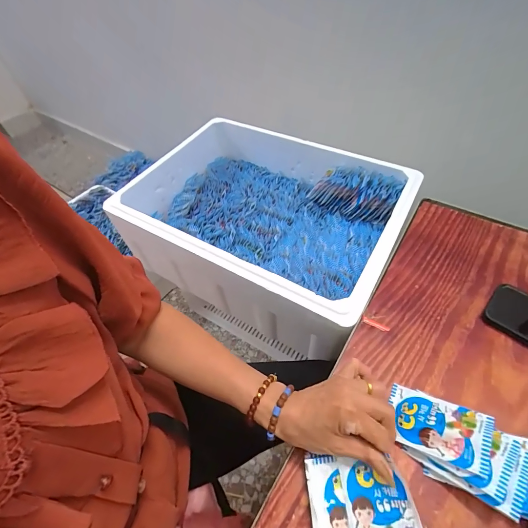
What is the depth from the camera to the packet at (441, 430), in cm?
33.5
